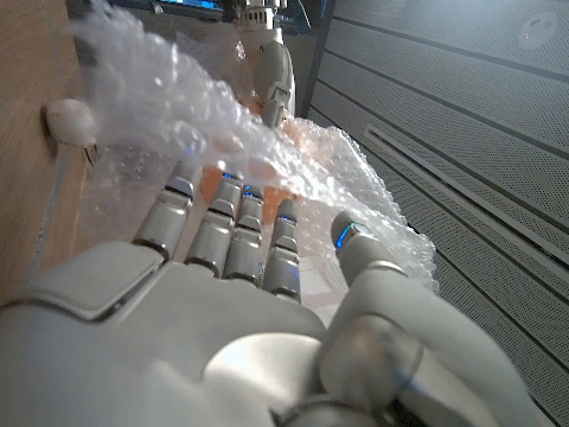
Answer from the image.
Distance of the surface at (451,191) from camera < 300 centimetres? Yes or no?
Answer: yes
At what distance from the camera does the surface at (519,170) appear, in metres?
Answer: 1.112 metres
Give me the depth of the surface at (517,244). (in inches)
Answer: 44.9 inches
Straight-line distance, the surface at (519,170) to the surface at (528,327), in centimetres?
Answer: 56.0 centimetres
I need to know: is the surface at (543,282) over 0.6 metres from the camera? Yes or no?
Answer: yes
